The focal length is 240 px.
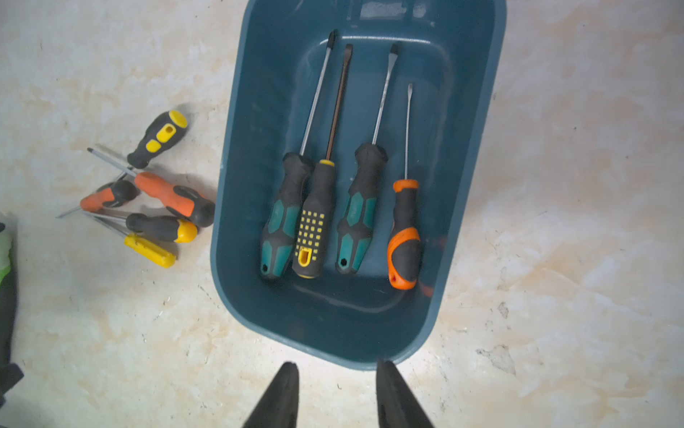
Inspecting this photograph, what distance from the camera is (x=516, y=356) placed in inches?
7.37

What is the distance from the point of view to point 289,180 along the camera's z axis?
0.683ft

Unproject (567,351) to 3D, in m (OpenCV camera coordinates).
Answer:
(0.168, 0.096, 0.179)

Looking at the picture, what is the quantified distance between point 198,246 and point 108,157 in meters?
0.167

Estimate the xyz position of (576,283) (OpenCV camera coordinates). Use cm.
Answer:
(17.2, 4.8, 17.8)

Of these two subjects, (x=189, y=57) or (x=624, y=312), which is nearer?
(x=624, y=312)

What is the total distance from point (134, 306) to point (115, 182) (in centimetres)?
14.1

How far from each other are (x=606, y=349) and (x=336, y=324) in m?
0.196

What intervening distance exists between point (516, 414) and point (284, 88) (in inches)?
12.38

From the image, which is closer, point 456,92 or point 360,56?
point 456,92

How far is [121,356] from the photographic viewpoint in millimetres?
295

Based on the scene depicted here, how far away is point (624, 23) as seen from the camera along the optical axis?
0.568 ft

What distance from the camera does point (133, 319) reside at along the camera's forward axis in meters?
0.290

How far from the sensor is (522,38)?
0.616ft

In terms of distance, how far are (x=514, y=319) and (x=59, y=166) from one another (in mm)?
545

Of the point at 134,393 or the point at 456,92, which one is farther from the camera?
the point at 134,393

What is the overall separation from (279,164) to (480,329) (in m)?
0.216

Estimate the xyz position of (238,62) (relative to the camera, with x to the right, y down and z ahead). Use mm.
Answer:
(-72, -98, 173)

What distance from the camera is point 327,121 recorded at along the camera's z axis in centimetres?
22.2

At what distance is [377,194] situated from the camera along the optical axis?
0.639ft

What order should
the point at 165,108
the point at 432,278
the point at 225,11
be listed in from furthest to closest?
the point at 165,108
the point at 225,11
the point at 432,278

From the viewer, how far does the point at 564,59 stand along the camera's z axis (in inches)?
7.12

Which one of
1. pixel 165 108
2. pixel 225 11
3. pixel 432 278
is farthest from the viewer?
pixel 165 108
